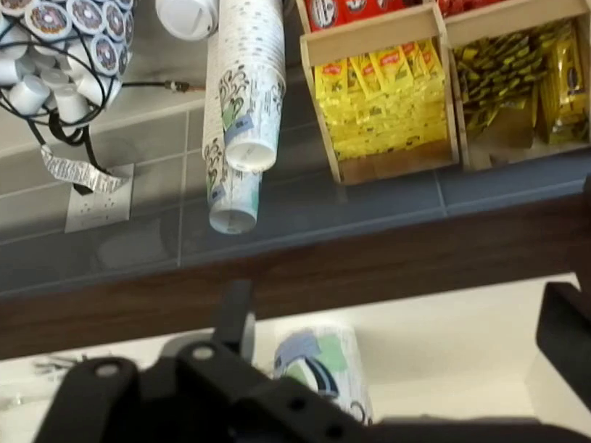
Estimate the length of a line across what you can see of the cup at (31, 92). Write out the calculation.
Real span ≈ 5.4 cm
Endpoints: (15, 109), (42, 82)
Span in the image = sqrt((42 - 15)^2 + (109 - 82)^2) = 38 px
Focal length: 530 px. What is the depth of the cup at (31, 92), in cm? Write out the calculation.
Depth = focal length * real span / span in the image = 530 * 5.4 / 38 = 75.3 cm
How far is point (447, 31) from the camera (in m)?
0.608
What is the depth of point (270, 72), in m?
0.644
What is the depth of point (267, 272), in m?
0.395
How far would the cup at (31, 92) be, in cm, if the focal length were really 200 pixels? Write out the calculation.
Depth = focal length * real span / span in the image = 200 * 5.4 / 38 = 28.4 cm
